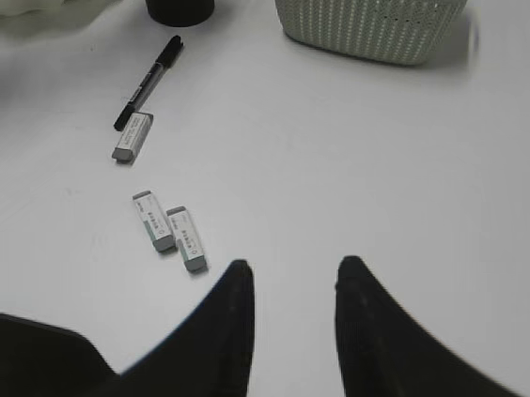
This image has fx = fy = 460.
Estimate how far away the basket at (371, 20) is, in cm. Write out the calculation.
Physical size ≈ 17.4 cm
Edges: (283, 29), (449, 29)
Apparent size = 449 - 283 = 166 px
Distance = focal length * physical size / apparent size = 460 * 17.4 / 166 = 48.2 cm
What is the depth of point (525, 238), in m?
0.39
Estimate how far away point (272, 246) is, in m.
0.37
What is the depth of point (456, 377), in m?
0.07
